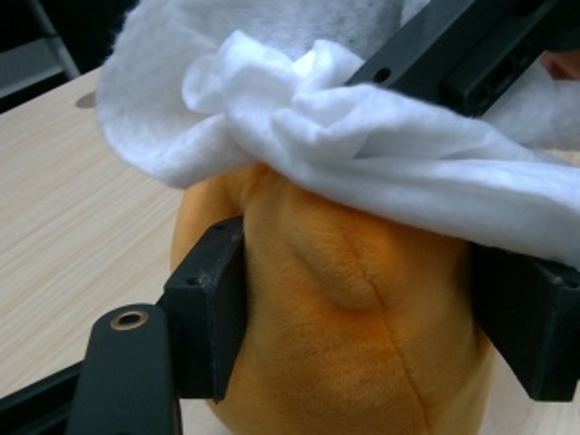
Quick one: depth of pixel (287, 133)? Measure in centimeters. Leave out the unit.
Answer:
6.2
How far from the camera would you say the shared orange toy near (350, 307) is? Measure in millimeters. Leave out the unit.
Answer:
70
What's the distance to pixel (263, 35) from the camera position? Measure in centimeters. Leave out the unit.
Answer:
6.4
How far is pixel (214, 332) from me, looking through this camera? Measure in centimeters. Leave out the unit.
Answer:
6.8
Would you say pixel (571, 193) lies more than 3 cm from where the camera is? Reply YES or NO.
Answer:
YES
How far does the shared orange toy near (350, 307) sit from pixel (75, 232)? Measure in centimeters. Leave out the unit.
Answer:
25.7
